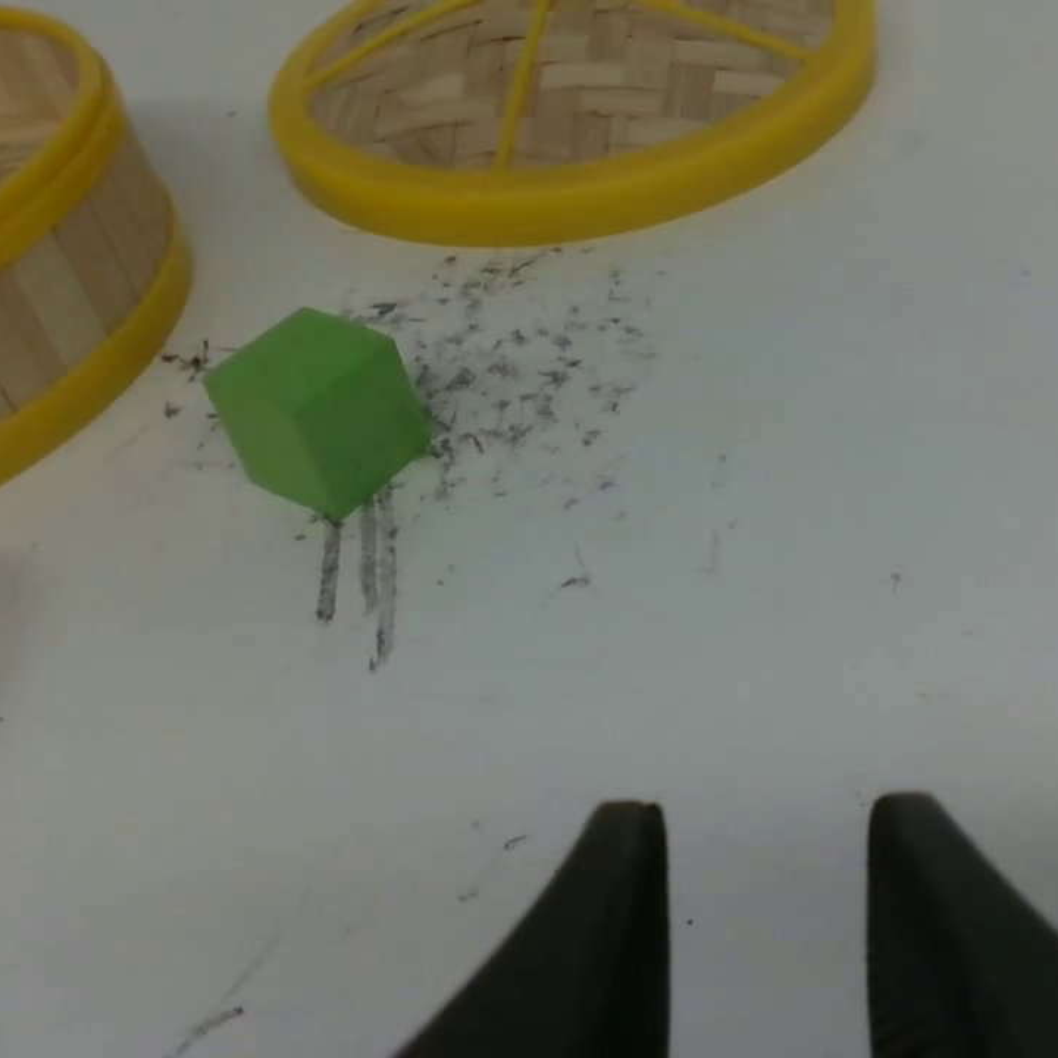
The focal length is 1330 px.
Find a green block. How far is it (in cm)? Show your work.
Pixel: (319, 409)
Edges: (270, 329), (375, 494)
Apparent size = sqrt((375 - 270)**2 + (494 - 329)**2) = 196 px
Real size ~ 4.8 cm
Distance from the camera = focal length * real size / apparent size = 1330 * 4.8 / 196 = 32.6 cm
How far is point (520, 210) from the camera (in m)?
0.415
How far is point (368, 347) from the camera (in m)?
0.326
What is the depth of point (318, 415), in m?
0.318
